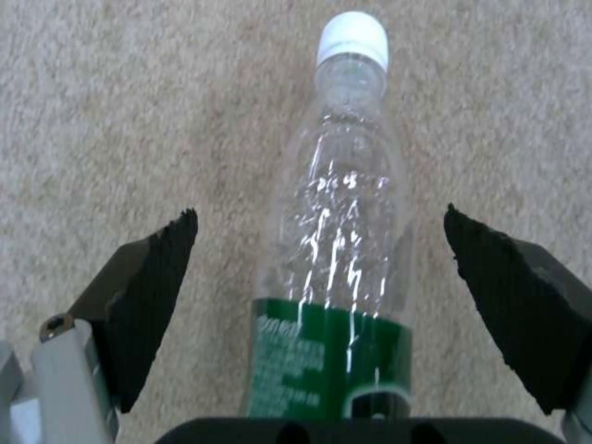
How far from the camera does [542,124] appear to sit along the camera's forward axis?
15.6cm

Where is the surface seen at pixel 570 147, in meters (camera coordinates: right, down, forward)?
(0.140, -0.028, 0.153)

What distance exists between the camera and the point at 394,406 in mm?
84

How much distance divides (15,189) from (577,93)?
30.4 centimetres

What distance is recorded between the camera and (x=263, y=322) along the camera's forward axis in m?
0.090

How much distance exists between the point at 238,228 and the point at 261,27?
0.089 metres

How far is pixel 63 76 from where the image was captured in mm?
175

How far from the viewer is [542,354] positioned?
0.258 feet

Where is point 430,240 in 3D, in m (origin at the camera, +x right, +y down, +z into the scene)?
(0.066, 0.008, 0.149)

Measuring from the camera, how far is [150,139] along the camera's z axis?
166mm

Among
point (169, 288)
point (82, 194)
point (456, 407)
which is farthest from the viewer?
point (82, 194)

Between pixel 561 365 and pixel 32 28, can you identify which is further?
pixel 32 28

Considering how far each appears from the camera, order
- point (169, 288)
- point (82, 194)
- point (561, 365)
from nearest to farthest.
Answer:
point (561, 365) < point (169, 288) < point (82, 194)

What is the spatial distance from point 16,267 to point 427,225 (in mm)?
214

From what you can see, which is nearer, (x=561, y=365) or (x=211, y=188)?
(x=561, y=365)

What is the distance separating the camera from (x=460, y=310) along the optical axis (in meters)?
0.144

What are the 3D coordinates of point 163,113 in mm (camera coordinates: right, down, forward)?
(-74, -45, 168)

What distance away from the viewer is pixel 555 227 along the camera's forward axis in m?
0.147

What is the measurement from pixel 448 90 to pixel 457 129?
0.057ft

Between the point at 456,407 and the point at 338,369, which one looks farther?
the point at 456,407

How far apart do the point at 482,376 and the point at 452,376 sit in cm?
1.3

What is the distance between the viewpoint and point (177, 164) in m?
0.162
